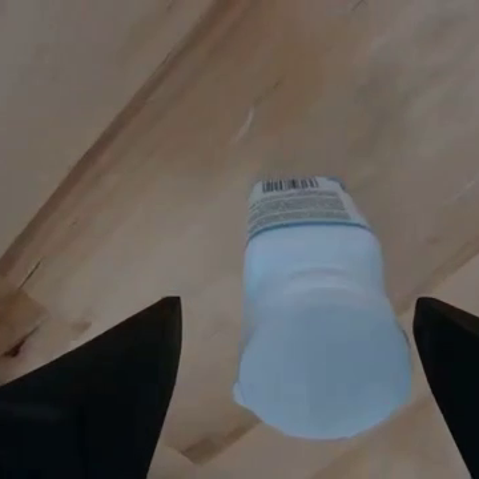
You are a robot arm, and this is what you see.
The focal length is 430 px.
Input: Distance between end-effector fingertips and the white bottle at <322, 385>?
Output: ~1.8 centimeters
